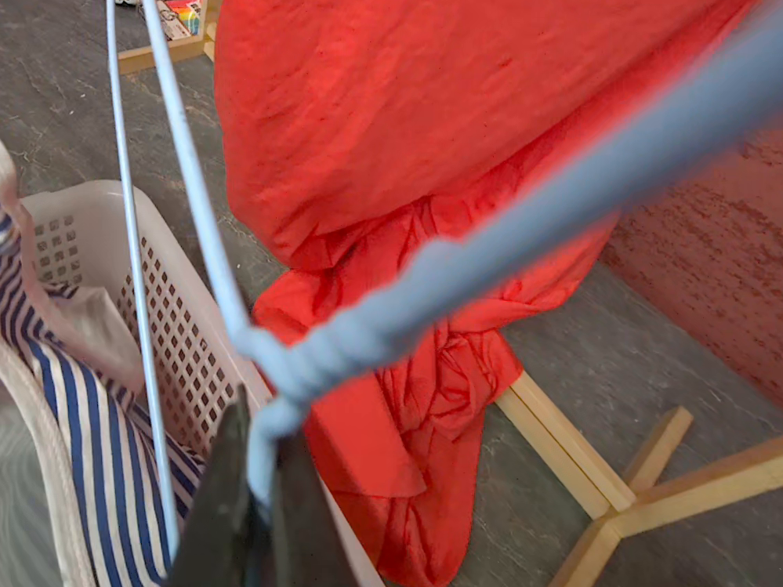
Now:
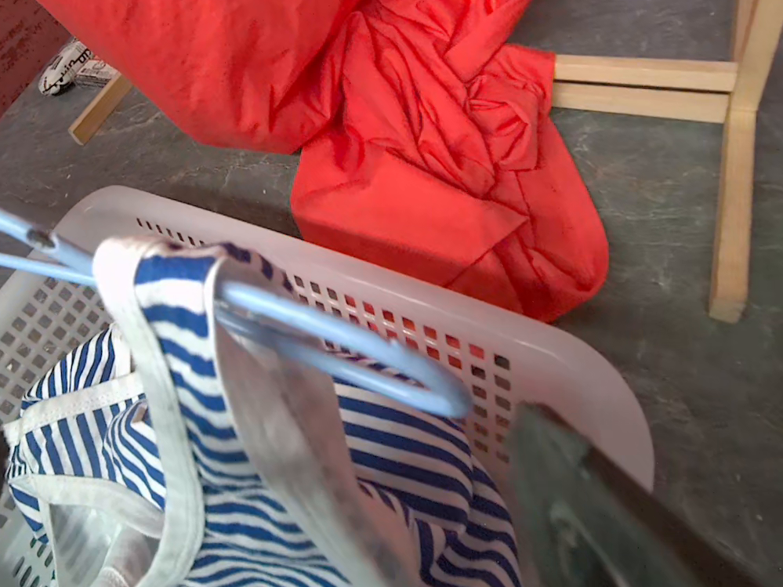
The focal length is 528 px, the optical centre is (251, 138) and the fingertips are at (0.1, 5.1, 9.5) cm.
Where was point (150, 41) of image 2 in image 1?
[270, 142]
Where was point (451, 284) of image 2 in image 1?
[338, 493]
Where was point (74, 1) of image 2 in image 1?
[246, 79]
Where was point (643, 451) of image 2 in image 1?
out of view
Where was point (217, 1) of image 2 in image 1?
[340, 156]
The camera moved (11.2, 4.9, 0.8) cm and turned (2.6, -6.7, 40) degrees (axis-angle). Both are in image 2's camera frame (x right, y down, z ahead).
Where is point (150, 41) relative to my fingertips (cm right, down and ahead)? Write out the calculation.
Match in image 1: (270, 142)
Lens distortion: small
With the camera's turn undone = (270, 142) rotated by (-2.6, 6.7, -40) degrees = (334, 130)
Disparity in x = 334 - 150 = 184 px
Pixels from centre = 334 - 251 = 83 px
Depth = (focal length · move right - pixels from centre · move ahead) / disparity = (528 · 11.2 - 83 · 0.8) / 184 = (5913.6 - 66.4) / 184 = 5847.2 / 184 = 31.8 cm
Right of the camera ≈ -6.1 cm
Down from the camera ≈ -5.5 cm
Offset = (right, down, depth) - fingertips = (-6.1, -5.5, 31.8) - (0.1, 5.1, 9.5) = (-6.2, -10.6, 22.3) cm
Between the fingers? no
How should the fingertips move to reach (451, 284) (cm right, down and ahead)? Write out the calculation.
Match in image 1: (338, 493)
Lens distortion: small, but non-square pixels can throw off triangulation
Estimated depth ≈ 32.1 cm
Right of the camera ≈ 12.2 cm
Down from the camera ≈ 8.3 cm
Offset = (right, down, depth) - fingertips = (12.2, 8.3, 32.1) - (0.1, 5.1, 9.5) = (12.1, 3.2, 22.6) cm
Between the fingers? no
